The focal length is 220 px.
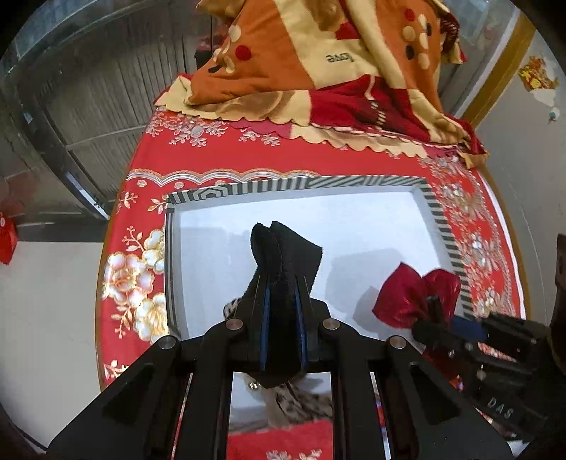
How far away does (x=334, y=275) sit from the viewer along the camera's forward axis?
0.218 m

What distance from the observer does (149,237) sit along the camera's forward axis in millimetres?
209

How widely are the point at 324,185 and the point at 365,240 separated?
0.259 ft

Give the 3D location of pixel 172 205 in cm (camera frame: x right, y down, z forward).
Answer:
(-11.0, -2.7, 20.4)

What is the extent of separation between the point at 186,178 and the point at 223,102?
159 millimetres

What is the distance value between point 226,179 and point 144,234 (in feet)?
0.388

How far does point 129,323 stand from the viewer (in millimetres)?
165

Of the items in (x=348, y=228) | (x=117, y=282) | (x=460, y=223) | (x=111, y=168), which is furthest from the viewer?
(x=111, y=168)

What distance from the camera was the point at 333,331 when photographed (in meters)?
0.074

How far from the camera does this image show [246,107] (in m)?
0.298

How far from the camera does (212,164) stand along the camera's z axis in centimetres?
26.3

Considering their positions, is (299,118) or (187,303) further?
(299,118)

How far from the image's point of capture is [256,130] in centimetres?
29.4

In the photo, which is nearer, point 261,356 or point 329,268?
point 261,356

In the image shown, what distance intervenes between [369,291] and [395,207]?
0.126m

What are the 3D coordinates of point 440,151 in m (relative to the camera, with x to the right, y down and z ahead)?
(0.349, -0.173, 0.358)

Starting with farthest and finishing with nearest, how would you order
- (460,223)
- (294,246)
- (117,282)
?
(460,223) > (117,282) > (294,246)

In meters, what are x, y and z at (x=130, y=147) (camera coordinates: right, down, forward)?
(-0.572, -0.319, 0.645)

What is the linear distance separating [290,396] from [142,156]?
32.2 cm

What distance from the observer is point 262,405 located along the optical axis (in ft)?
0.514

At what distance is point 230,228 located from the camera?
0.738 ft

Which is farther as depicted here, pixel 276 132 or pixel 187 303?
pixel 276 132

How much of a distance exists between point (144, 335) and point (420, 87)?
64.9cm
